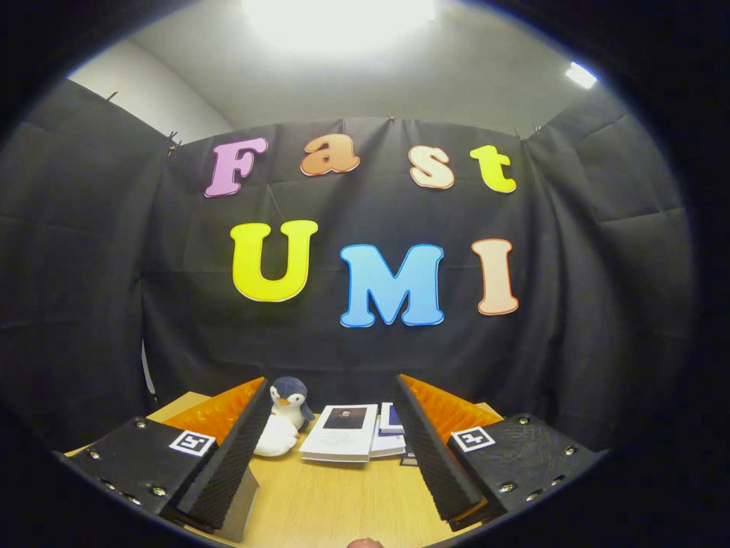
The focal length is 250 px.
deeper object, the spot at pixel (541, 275) vs the plush penguin @ (287, 420): the spot at pixel (541, 275)
estimated depth of the spot at pixel (255, 317): 82.4 cm
depth to the spot at pixel (401, 241): 86.5 cm
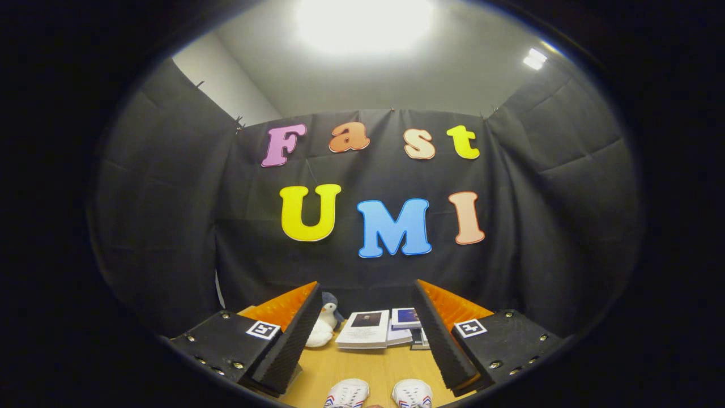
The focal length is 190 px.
deeper object, the spot at pixel (282, 251) vs the plush penguin @ (323, 326): the spot at pixel (282, 251)
estimated depth of the spot at pixel (294, 149): 104.7 cm
depth to the spot at pixel (252, 181): 100.7 cm
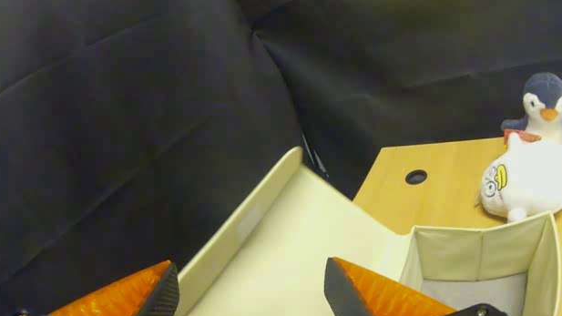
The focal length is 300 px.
deeper object, the cream fabric storage box @ (478, 255) vs the spot at pixel (32, 117): the spot at pixel (32, 117)
estimated depth of the spot at pixel (319, 124): 107.5 cm
depth to the spot at pixel (466, 197): 55.9 cm
